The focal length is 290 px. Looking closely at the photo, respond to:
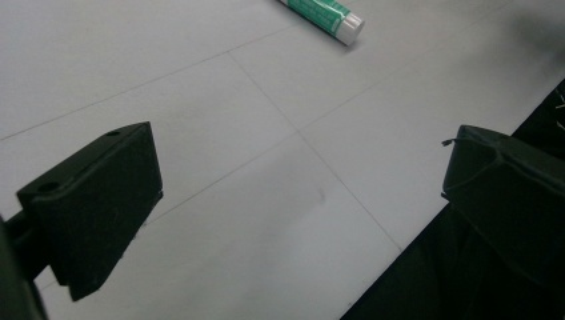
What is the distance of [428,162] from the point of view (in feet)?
0.745

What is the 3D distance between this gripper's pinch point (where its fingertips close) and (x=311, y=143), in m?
0.107

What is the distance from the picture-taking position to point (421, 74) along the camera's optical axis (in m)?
0.274

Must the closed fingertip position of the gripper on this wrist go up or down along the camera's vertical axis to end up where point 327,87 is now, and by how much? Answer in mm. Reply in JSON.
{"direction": "up", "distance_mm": 56}

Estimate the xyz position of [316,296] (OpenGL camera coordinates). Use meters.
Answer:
(0.019, -0.078, -0.166)

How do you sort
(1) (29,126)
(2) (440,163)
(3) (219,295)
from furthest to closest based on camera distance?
(2) (440,163) > (1) (29,126) > (3) (219,295)

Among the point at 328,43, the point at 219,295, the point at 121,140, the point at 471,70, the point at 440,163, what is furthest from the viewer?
the point at 471,70

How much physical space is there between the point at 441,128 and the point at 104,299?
266mm

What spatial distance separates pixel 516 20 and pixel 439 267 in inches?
13.67

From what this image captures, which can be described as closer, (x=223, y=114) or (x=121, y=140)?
(x=121, y=140)

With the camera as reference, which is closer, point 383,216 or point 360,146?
point 383,216

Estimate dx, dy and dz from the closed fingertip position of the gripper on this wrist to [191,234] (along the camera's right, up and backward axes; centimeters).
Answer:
(-5.8, -4.8, -6.0)

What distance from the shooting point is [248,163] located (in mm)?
196

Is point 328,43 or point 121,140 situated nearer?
point 121,140

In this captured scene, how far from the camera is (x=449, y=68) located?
0.285 metres

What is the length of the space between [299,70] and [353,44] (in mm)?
69

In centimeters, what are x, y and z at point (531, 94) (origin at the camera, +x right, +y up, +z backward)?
(25.4, 6.8, -29.4)

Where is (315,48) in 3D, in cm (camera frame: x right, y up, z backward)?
(2.9, 10.1, -26.1)

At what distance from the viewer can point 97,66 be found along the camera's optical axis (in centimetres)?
20.8

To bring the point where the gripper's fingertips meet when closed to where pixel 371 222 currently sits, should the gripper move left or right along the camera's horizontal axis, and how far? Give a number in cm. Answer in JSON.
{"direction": "right", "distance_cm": 5.5}

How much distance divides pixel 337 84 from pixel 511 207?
196 millimetres

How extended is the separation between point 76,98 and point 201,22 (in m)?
0.118

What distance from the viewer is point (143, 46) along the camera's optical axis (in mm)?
225

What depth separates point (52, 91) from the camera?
192 mm

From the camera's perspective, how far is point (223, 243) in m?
0.169

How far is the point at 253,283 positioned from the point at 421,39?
28.8 cm

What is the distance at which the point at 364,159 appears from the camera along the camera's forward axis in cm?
21.6
